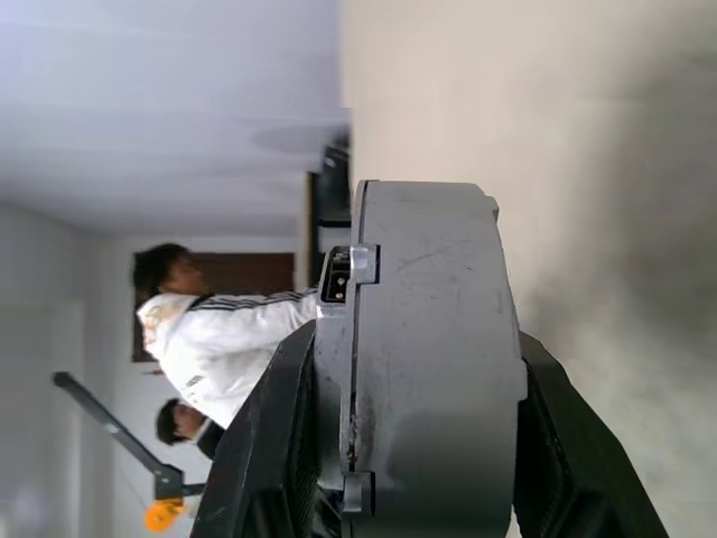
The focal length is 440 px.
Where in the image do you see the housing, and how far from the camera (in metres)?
(431, 359), 0.069 metres

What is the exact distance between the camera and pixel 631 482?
0.06m

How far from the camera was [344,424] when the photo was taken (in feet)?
0.22

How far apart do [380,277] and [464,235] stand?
0.02m

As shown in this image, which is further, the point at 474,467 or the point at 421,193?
the point at 421,193

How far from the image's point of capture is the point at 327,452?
0.239 feet

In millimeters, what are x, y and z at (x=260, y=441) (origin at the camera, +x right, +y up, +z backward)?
(-13, -25, -64)

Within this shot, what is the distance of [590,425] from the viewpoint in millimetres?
65

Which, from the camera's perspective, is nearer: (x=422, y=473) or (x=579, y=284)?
(x=422, y=473)

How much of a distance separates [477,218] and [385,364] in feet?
0.12

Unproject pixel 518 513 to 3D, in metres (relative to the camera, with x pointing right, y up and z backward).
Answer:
(0.027, -0.040, -0.072)

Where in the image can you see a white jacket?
(230, 337)

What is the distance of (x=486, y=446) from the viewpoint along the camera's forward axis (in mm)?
65

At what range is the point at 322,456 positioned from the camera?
0.239ft

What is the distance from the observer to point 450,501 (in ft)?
0.21

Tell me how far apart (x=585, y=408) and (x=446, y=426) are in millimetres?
22

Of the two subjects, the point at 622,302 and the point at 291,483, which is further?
the point at 622,302

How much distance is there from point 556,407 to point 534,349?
1.6 cm

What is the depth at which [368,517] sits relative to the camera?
0.07 m
